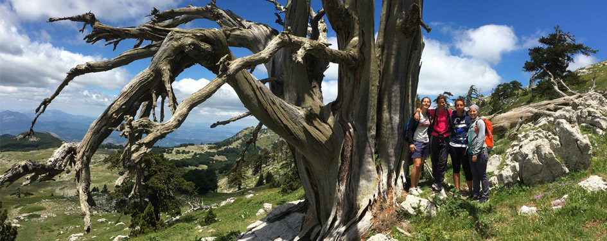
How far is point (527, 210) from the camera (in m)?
5.410
